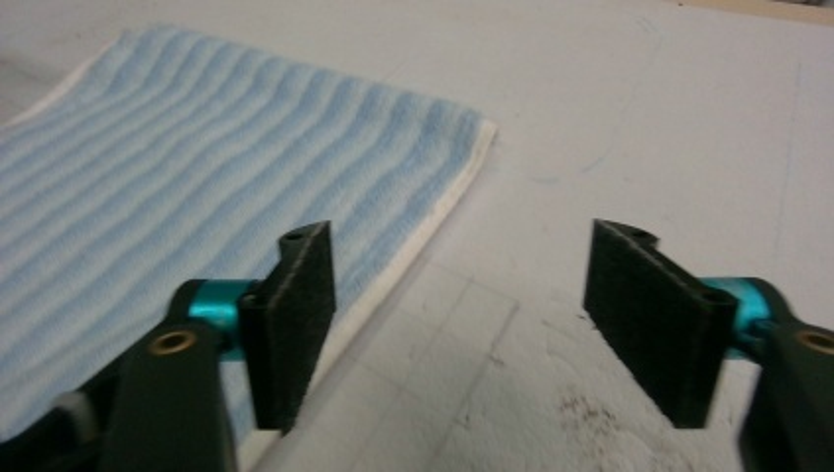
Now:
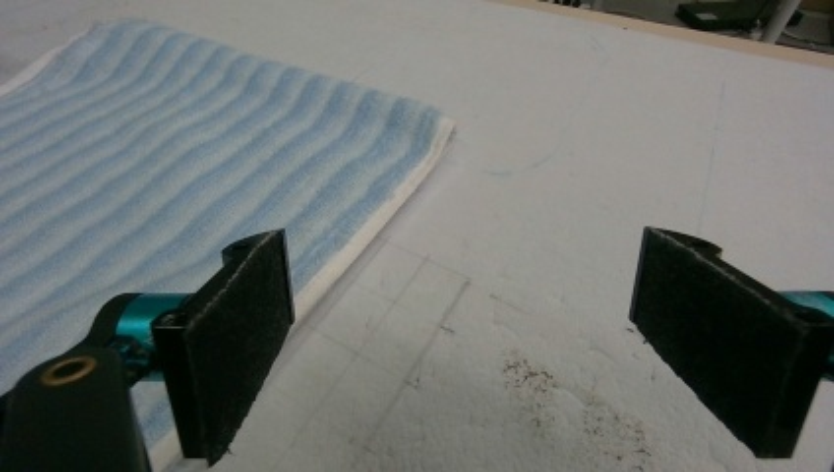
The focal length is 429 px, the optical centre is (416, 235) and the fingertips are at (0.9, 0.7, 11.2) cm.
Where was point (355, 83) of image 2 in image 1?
[387, 84]
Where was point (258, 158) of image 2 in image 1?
[291, 171]
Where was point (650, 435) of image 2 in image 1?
out of view
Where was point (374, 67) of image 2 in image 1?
[407, 63]
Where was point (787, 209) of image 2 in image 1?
out of view
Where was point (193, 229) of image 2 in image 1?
[229, 251]
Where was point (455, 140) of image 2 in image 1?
[497, 144]
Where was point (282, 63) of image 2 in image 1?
[311, 65]
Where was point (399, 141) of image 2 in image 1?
[438, 149]
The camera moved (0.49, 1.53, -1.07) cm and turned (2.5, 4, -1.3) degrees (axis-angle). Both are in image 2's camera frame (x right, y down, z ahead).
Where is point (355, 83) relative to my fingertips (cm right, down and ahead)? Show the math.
Same point in image 1: (387, 84)
Lens distortion: small
With the camera's turn undone = (387, 84) rotated by (-2.5, -4, 1.3) degrees = (361, 103)
Disparity in y = 103 - 83 = 20 px
Pixels from centre = 103 - 235 = -132 px
Depth = (focal length * move down - pixels from centre * move ahead) / disparity = (429 * 1.53 - (-132) * (-1.07)) / 20 = (656.37 - 141.24) / 20 = 515.13 / 20 = 25.8 cm
Right of the camera = (x - centre x) * depth / focal length = (355 - 416) * 25.8 / 429 = -3.7 cm
Down from the camera = (y - centre y) * depth / focal length = (83 - 235) * 25.8 / 429 = -9.1 cm
Offset = (right, down, depth) - fingertips = (-3.7, -9.1, 25.8) - (0.9, 0.7, 11.2) = (-4.6, -9.8, 14.6) cm
Would closing now pinch that exact spot? no
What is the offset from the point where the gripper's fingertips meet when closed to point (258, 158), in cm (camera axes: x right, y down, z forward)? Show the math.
Same point in image 1: (291, 171)
Lens distortion: small
With the camera's turn undone = (291, 171) rotated by (-2.5, -4, 1.3) degrees = (260, 186)
Disparity in y = 186 - 158 = 28 px
Pixels from centre = 186 - 235 = -49 px
Depth = (focal length * move down - pixels from centre * move ahead) / disparity = (429 * 1.53 - (-49) * (-1.07)) / 28 = (656.37 - 52.43) / 28 = 603.94 / 28 = 21.6 cm
Right of the camera = (x - centre x) * depth / focal length = (258 - 416) * 21.6 / 429 = -8.0 cm
Down from the camera = (y - centre y) * depth / focal length = (158 - 235) * 21.6 / 429 = -3.9 cm
Offset = (right, down, depth) - fingertips = (-8.0, -3.9, 21.6) - (0.9, 0.7, 11.2) = (-8.9, -4.6, 10.4) cm
Would closing now pinch that exact spot? no
